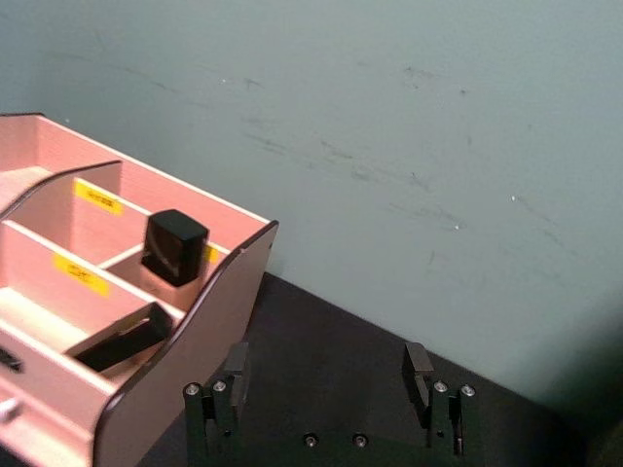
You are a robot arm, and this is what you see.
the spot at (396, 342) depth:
46.2 cm
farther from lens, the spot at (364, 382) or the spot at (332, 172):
the spot at (332, 172)
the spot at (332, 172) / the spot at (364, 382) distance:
23.4 cm
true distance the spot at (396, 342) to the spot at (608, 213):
25.8 cm
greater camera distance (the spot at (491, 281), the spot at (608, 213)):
the spot at (491, 281)
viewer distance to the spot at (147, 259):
27.2 cm
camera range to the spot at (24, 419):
25.4 cm
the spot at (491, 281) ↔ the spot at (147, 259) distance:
36.1 cm
